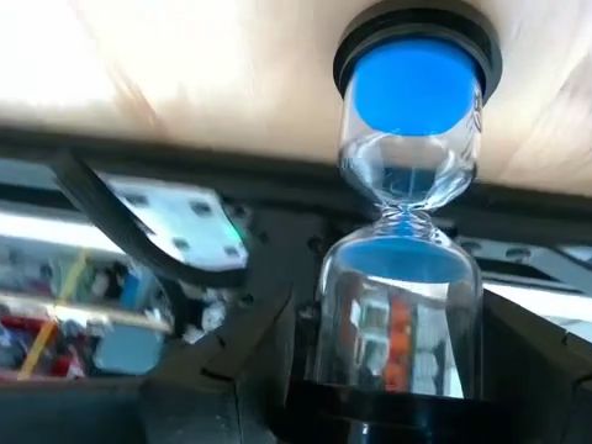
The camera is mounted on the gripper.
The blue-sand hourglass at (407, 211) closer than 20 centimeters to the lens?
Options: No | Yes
Yes
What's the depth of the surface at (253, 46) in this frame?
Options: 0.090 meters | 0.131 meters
0.131 meters
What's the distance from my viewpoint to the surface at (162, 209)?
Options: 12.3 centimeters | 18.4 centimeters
18.4 centimeters
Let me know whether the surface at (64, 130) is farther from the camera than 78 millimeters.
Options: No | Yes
Yes
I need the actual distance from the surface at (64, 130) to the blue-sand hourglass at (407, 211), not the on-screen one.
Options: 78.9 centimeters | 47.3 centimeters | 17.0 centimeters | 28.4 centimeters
17.0 centimeters
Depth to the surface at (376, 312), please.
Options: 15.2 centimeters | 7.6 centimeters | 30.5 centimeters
7.6 centimeters
